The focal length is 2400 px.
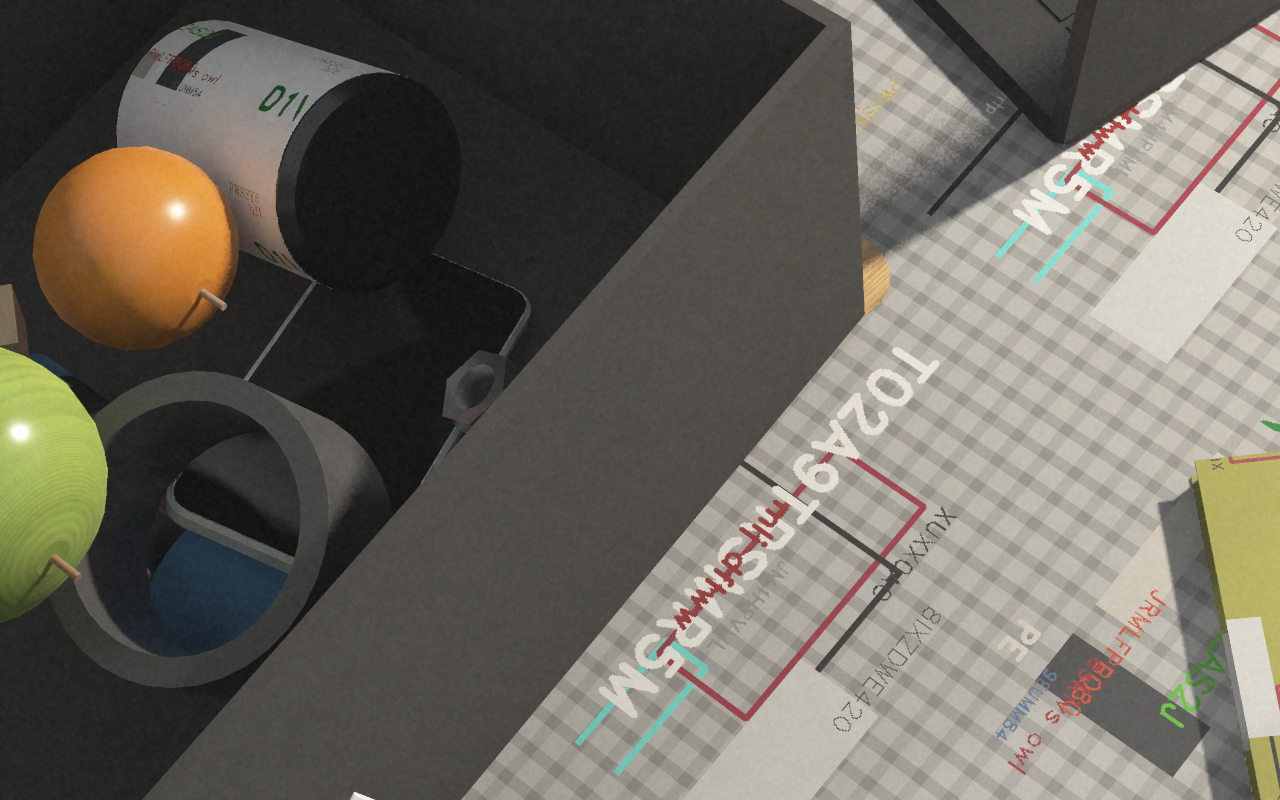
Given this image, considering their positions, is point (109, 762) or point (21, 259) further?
point (21, 259)

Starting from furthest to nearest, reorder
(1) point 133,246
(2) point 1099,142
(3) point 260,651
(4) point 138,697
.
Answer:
(2) point 1099,142, (4) point 138,697, (1) point 133,246, (3) point 260,651

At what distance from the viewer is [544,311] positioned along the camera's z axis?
84.9cm

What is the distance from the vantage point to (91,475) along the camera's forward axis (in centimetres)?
67.1

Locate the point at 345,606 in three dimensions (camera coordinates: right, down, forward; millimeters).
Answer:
(-77, 54, 625)

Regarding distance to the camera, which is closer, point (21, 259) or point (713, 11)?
point (713, 11)

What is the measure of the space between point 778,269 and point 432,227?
129 millimetres

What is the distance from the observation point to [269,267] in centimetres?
87.0

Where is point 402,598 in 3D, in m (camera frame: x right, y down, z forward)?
(-0.064, 0.054, 0.651)

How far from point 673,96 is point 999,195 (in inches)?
5.35

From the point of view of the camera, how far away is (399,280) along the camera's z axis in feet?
2.655

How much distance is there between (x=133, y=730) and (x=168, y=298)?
146 millimetres

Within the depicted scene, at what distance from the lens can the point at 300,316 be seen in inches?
32.11

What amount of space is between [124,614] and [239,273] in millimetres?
181

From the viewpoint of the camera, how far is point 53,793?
78.4cm

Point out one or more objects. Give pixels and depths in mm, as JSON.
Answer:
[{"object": "can", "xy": [302, 149], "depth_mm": 764}]

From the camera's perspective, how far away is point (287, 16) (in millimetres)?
922

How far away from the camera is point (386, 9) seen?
89.9 centimetres
